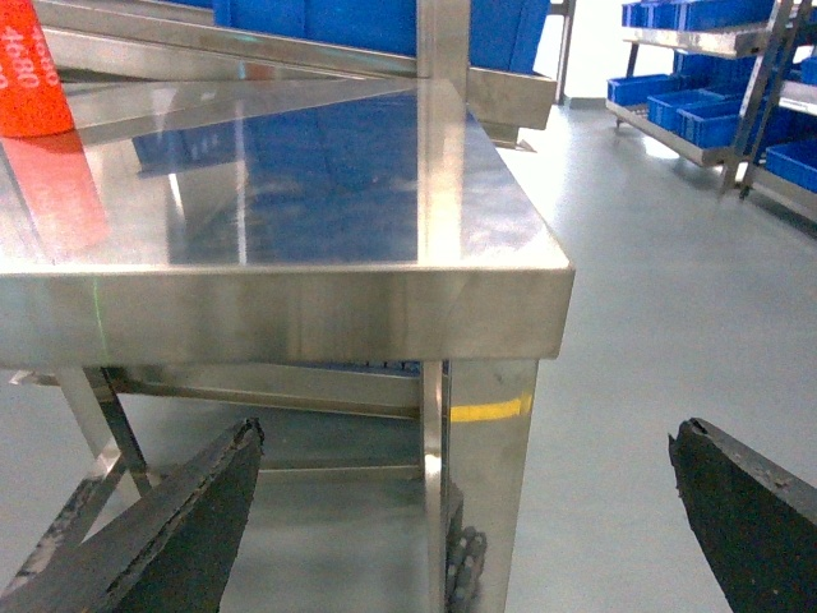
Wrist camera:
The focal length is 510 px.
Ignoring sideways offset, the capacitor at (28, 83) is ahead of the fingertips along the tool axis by 30.5 cm.
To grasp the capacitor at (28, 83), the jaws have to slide left.
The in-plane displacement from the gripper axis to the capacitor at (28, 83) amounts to 28.2 cm left and 3.4 cm up.
